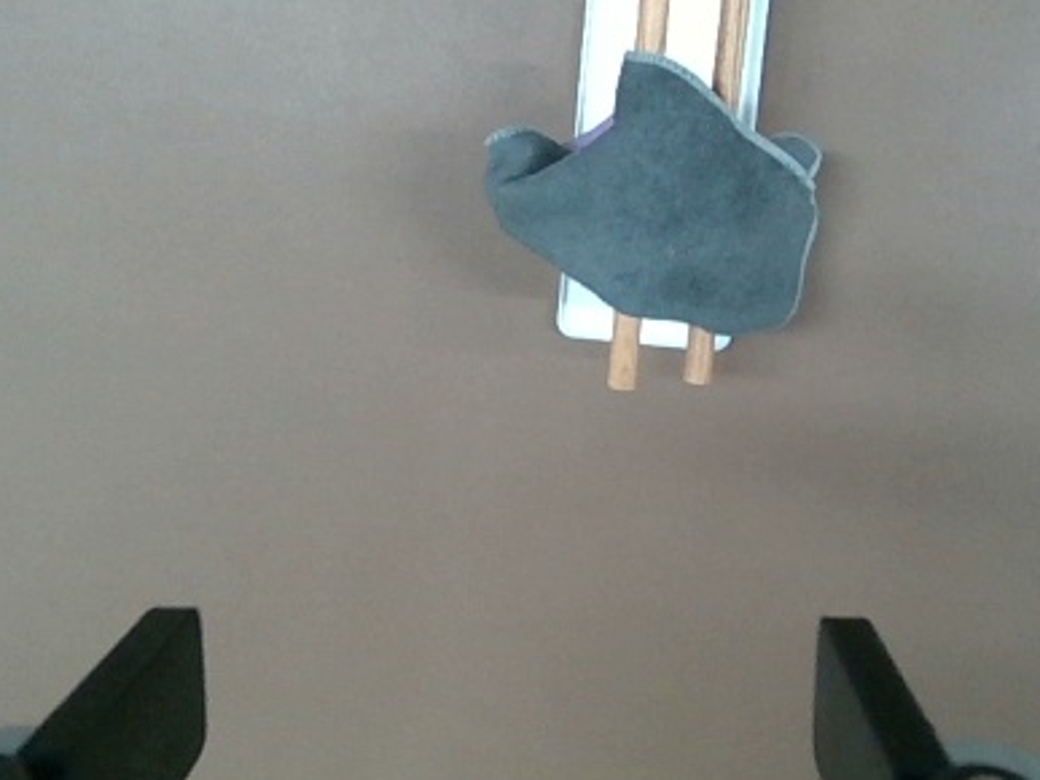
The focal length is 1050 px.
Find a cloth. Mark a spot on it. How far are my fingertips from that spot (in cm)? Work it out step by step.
Where the fingertips would meet: at (512, 677), depth ~ 16.4 cm
Cloth: at (681, 216), depth ~ 49.9 cm
Forward = object depth - fingertip depth = 49.9 - 16.4 = 33.5 cm
Right of the fingertips ~ 5.9 cm
Down from the fingertips ~ -9.4 cm
Straight-line distance = sqrt(forward**2 + right**2 + down**2) = sqrt(33.5**2 + 5.9**2 + (-9.4)**2) = 35.3 cm
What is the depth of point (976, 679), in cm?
66.8
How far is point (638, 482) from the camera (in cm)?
66.1
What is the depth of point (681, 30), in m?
0.619
